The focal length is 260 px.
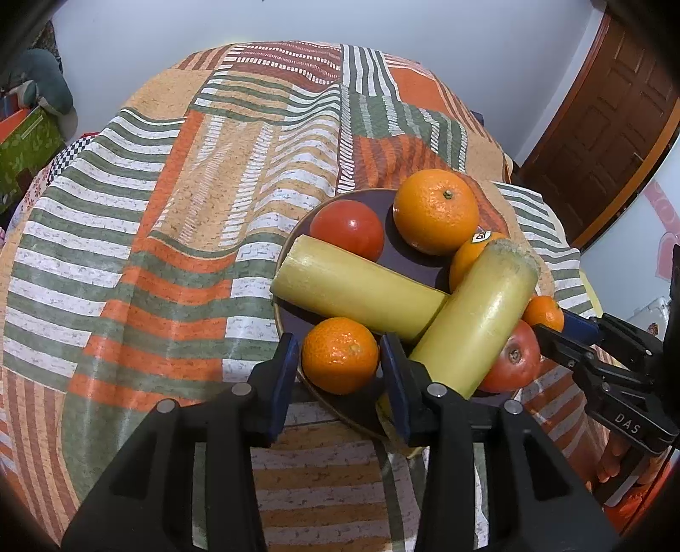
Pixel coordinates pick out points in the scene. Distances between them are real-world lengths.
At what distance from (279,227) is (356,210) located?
0.171ft

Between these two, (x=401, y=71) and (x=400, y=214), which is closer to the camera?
(x=400, y=214)

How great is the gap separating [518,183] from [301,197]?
2.161 m

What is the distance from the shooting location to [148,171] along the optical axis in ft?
0.603

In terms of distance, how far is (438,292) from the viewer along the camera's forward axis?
0.140 metres

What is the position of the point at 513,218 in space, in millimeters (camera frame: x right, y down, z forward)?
(203, -65, 253)

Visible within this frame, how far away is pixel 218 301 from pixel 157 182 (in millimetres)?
145

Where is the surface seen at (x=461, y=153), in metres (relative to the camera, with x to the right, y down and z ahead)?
(0.187, -0.187, 0.343)

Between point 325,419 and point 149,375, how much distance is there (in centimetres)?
10.5

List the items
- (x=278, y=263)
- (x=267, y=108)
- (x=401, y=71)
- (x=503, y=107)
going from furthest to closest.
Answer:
(x=503, y=107)
(x=401, y=71)
(x=267, y=108)
(x=278, y=263)

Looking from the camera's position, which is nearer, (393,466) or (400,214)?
(393,466)

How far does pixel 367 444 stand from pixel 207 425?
8.6cm

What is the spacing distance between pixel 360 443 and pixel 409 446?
2.46 inches

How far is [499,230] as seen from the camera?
0.228m

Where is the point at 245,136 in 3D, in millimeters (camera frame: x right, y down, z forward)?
(-102, -147, 238)

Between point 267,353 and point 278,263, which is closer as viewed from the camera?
point 267,353

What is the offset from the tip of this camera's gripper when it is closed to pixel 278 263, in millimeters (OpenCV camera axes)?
(-37, -41, 22)

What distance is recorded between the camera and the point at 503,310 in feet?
0.328

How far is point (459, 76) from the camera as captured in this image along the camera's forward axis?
102.5 centimetres

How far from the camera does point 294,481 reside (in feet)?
0.327

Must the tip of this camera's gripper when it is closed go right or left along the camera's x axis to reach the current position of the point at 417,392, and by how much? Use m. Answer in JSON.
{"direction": "right", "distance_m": 0.025}

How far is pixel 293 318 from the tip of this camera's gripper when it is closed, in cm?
2.9

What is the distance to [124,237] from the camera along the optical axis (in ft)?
0.504

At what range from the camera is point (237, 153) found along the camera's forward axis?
220 millimetres

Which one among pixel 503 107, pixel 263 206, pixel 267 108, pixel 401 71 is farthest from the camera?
pixel 503 107

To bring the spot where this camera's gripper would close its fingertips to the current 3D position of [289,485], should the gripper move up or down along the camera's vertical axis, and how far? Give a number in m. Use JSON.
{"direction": "down", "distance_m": 0.072}

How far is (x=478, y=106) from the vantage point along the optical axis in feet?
4.030
